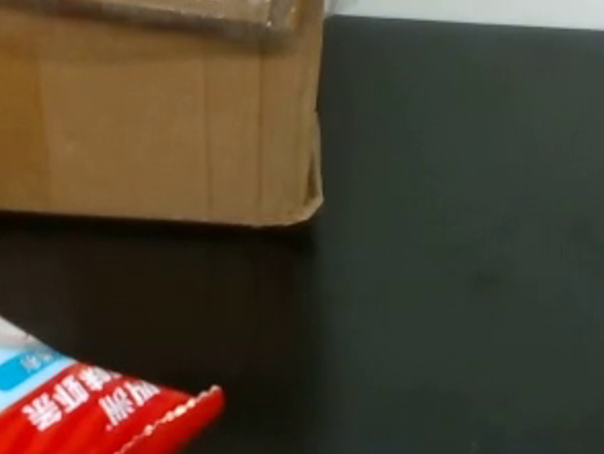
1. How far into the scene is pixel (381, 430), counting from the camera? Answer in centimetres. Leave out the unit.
39.6
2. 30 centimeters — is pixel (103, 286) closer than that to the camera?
No
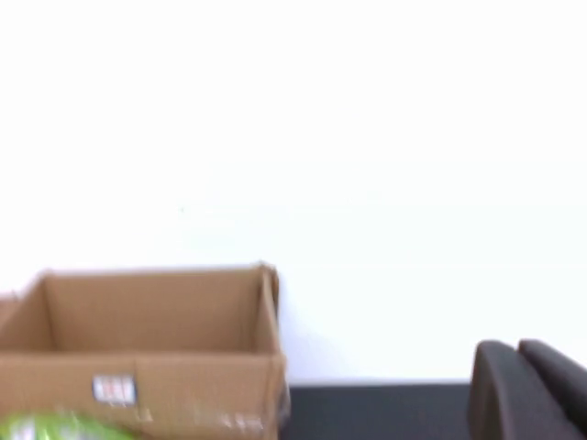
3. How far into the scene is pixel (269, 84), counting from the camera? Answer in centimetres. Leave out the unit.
58.6
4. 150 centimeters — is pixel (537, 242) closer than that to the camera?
Yes
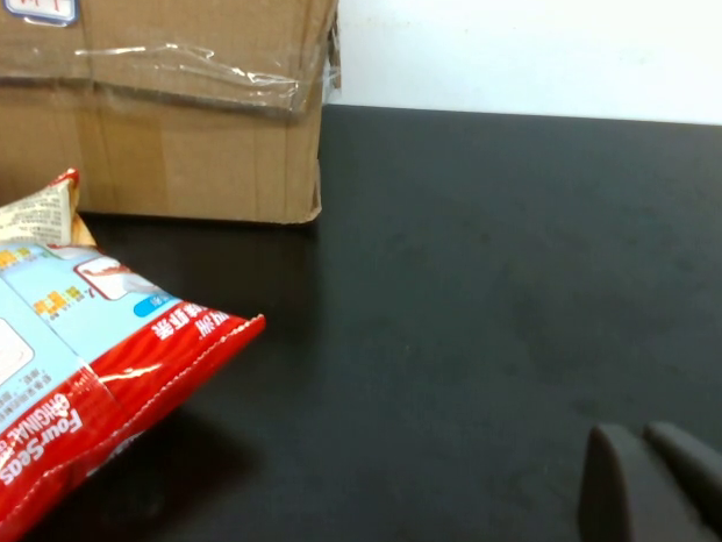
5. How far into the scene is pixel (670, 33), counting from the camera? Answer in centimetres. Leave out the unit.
59.3
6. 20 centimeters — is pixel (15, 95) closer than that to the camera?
No
